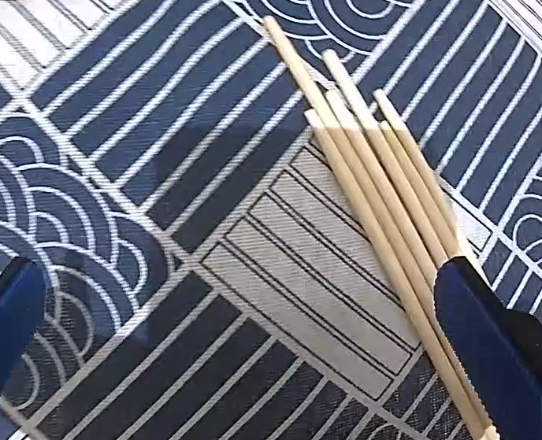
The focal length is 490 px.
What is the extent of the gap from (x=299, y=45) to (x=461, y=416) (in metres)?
0.132

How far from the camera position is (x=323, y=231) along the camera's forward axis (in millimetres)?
140

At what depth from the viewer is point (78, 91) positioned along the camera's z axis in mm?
132

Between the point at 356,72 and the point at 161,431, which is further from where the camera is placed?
the point at 356,72

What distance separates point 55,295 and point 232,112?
2.90 inches

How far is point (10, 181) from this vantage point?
124 mm

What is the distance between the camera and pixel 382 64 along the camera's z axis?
0.500 feet

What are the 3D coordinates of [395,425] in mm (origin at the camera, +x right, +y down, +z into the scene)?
(38, 64, 135)

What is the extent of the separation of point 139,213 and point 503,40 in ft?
0.490

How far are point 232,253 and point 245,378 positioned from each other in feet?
0.116

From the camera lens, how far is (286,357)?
0.434 feet

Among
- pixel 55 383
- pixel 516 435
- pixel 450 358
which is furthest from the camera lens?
pixel 450 358

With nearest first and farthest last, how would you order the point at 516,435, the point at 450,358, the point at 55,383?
the point at 516,435, the point at 55,383, the point at 450,358

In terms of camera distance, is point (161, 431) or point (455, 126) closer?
point (161, 431)

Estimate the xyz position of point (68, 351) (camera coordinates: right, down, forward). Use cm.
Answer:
(-5.3, 3.8, 12.1)

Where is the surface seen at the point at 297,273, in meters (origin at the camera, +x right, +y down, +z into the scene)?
(0.007, 0.015, 0.137)

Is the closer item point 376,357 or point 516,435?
point 516,435

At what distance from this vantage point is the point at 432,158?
0.151 meters

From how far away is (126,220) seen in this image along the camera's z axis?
0.129 meters

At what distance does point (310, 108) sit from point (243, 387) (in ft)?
0.277

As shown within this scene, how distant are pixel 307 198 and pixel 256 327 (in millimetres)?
40

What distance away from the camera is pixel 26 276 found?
9.5 centimetres

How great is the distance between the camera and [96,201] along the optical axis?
128 millimetres
